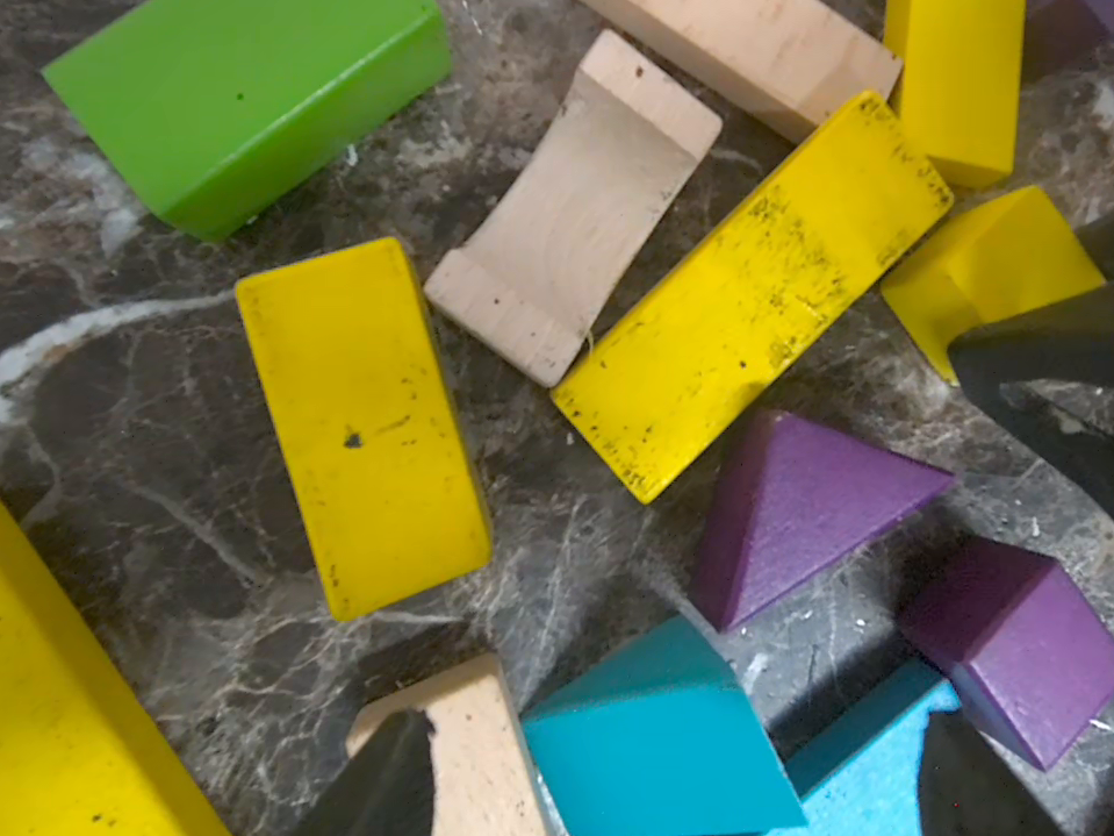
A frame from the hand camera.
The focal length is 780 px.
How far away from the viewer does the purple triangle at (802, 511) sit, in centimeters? 15.1
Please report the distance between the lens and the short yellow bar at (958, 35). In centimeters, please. 18.5
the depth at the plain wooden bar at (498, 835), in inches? 5.9
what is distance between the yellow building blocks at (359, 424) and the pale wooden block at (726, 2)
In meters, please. 0.112
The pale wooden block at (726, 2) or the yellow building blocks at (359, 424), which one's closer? yellow building blocks
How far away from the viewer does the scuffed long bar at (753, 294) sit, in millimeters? 161
